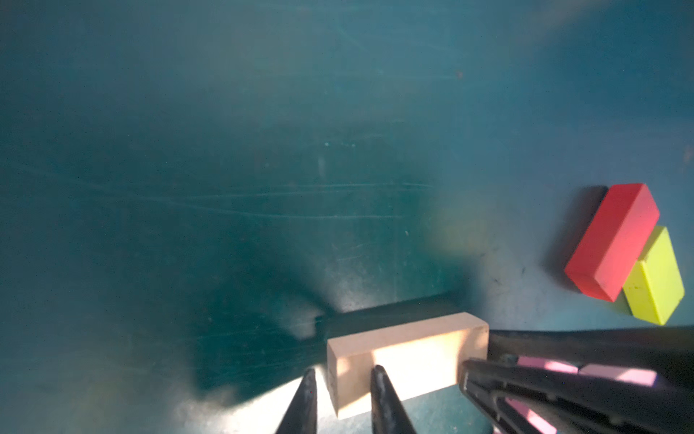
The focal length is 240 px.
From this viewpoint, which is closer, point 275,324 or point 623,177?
point 275,324

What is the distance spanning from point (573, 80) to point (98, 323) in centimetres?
23.4

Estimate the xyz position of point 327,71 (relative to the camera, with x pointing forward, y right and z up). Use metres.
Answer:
(0.091, -0.006, 0.057)

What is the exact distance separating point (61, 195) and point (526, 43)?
0.195 meters

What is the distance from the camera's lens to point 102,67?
0.071 m

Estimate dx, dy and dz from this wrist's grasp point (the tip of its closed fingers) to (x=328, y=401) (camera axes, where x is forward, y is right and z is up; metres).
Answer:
(0.012, -0.006, -0.017)

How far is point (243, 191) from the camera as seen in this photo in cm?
8.7

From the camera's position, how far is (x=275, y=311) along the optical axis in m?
0.095

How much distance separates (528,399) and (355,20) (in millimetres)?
148

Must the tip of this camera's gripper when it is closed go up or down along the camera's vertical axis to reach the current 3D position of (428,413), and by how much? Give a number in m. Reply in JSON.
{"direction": "down", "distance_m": 0.036}

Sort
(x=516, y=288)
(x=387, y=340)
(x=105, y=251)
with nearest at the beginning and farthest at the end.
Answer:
(x=105, y=251) → (x=387, y=340) → (x=516, y=288)

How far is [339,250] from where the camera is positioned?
10.1 centimetres

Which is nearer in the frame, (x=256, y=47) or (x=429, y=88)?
(x=256, y=47)

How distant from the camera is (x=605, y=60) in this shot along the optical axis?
137 mm

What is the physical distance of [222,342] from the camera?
9.0 centimetres

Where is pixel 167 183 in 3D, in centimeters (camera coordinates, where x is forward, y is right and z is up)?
(8.0, -5.7, 1.6)

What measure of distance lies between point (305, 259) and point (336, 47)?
0.076 metres

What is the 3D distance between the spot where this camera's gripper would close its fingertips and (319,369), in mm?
14

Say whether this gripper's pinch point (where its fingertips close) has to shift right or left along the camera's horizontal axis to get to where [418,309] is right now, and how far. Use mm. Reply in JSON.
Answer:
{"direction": "right", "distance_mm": 37}

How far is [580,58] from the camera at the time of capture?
13.1 centimetres

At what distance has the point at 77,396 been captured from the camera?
0.256 feet

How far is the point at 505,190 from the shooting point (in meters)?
0.126

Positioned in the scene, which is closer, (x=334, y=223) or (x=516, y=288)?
(x=334, y=223)

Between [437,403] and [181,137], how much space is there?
0.522 feet

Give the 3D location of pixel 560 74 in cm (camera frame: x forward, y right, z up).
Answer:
(12.8, 11.4, 7.9)

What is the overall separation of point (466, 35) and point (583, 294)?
16.2 cm

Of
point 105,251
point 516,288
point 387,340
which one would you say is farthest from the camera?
point 516,288
